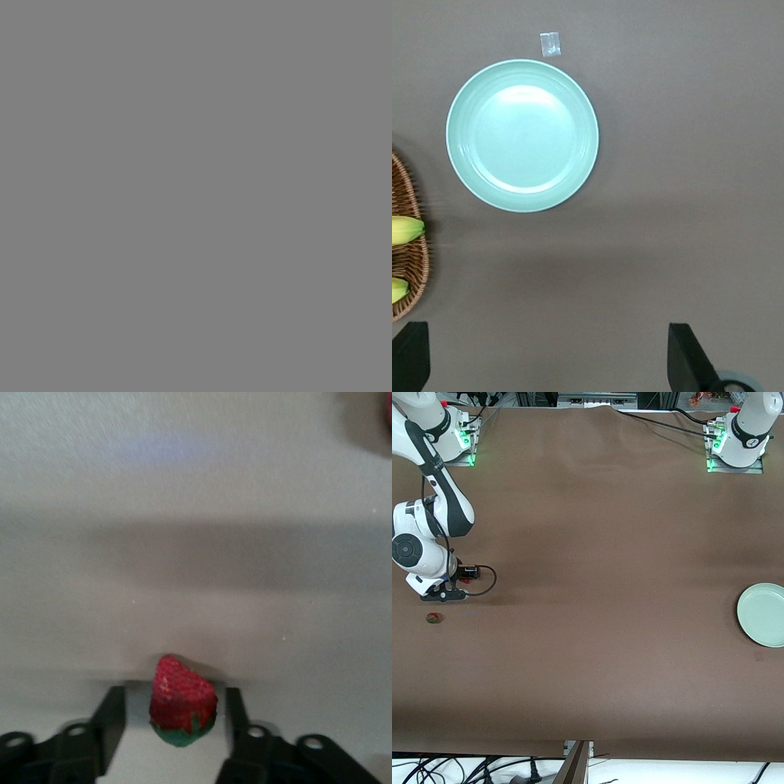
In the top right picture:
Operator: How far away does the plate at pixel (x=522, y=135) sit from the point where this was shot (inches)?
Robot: 21.3 in from the camera.
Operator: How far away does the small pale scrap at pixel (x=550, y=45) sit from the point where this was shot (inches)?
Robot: 20.8 in from the camera.
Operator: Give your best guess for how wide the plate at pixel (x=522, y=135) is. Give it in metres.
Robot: I'd estimate 0.198 m.
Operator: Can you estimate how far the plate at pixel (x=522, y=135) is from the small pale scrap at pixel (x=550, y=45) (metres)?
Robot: About 0.125 m.
